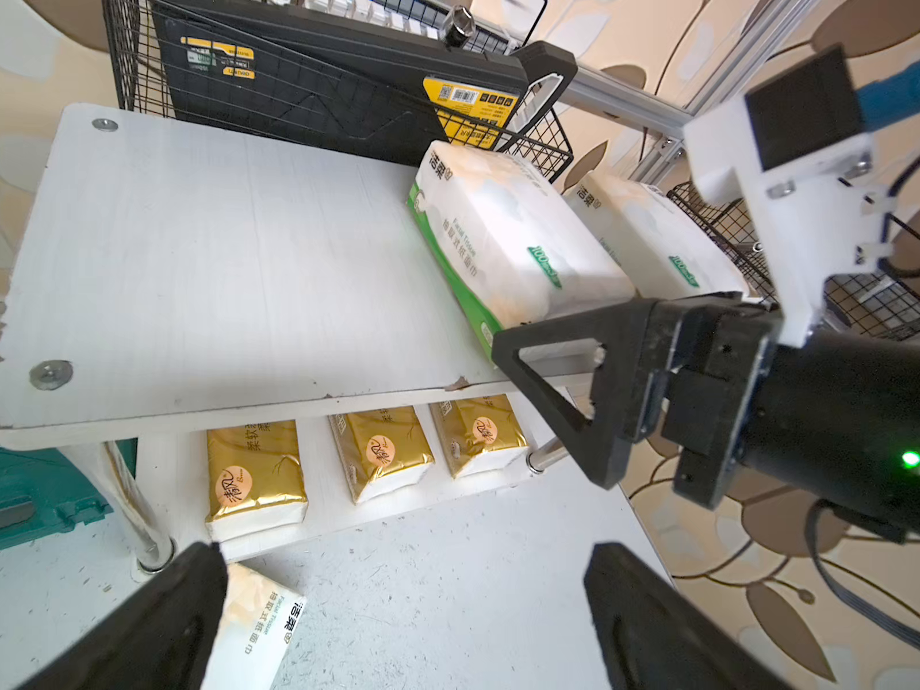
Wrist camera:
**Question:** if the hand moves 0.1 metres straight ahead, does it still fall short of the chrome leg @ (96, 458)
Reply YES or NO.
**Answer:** NO

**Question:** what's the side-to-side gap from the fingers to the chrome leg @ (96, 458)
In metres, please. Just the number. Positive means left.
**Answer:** 0.138

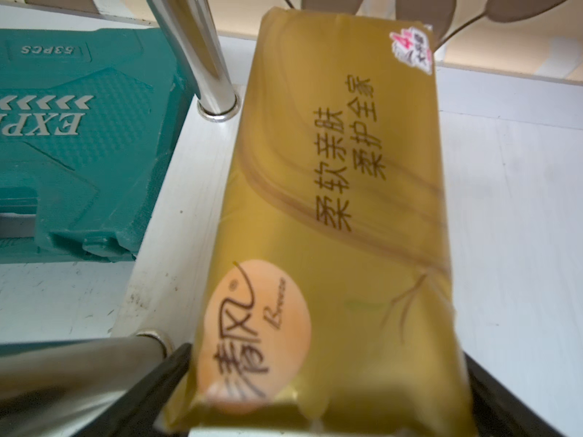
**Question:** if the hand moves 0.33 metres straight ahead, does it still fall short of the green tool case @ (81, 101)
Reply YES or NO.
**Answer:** NO

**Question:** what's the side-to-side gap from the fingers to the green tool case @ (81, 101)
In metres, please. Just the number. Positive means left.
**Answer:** 0.178

